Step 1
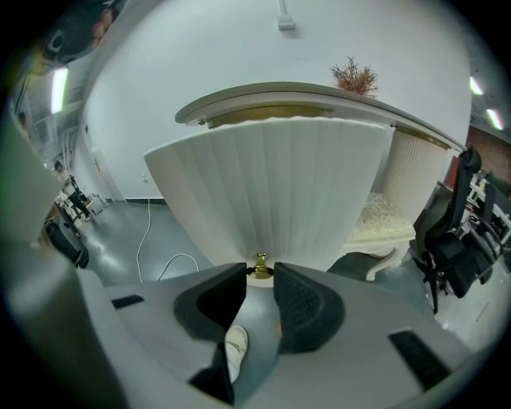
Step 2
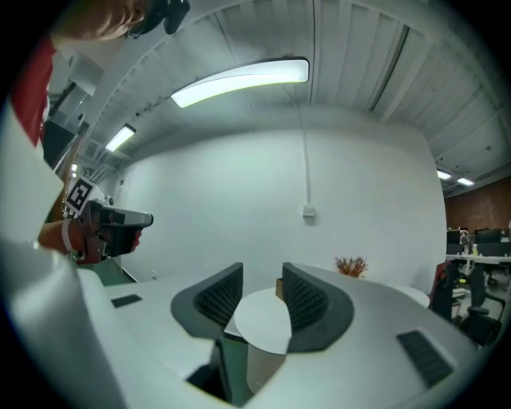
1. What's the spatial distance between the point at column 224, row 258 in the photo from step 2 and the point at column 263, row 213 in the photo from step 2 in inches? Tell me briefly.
approx 21.4 inches
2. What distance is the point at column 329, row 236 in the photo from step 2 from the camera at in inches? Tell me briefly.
It's about 34.3 inches away.
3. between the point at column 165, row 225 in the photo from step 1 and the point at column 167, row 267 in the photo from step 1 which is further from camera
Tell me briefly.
It would be the point at column 165, row 225 in the photo from step 1.
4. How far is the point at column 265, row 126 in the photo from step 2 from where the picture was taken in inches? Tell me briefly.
47.5 inches from the camera.
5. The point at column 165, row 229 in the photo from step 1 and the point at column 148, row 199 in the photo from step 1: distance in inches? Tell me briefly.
About 32.8 inches apart.
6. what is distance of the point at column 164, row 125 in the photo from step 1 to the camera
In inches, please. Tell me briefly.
Roughly 30.0 inches.
